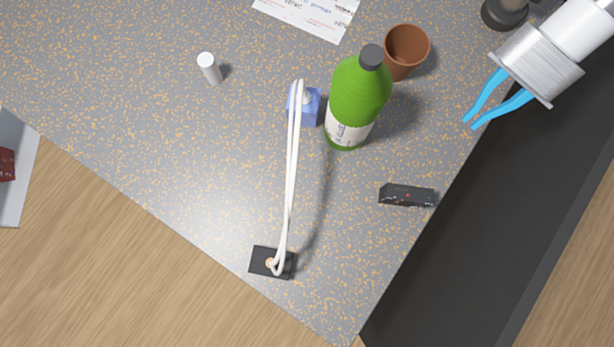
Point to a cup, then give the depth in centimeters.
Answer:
(405, 49), 76.0 centimeters

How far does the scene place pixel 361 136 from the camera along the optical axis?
2.162 feet

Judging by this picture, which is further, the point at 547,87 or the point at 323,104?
the point at 323,104

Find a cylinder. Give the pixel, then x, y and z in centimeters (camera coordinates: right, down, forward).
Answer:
[210,69], at (-18.5, -20.0, 70.6)

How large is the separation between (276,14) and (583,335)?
1.571m

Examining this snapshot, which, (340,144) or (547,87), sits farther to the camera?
(340,144)

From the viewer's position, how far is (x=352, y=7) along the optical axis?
2.668 feet

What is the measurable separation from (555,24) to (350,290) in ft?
1.716

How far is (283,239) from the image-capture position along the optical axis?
1.876 ft

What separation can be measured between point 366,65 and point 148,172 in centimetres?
50.3

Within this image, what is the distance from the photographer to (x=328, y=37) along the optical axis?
79.9cm

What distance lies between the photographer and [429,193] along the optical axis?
2.166 feet

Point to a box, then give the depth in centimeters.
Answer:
(405, 195), 65.9 centimeters

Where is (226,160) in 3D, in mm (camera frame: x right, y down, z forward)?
(-163, -26, 746)

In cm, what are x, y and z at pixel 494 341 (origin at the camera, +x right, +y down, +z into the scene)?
(26.2, 23.5, 51.5)

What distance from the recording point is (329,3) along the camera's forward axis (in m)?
0.815

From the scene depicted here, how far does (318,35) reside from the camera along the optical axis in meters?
0.800

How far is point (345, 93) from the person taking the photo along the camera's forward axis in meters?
0.512

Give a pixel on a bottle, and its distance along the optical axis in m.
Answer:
[357,97], 0.506 m

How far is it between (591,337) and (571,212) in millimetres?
1213
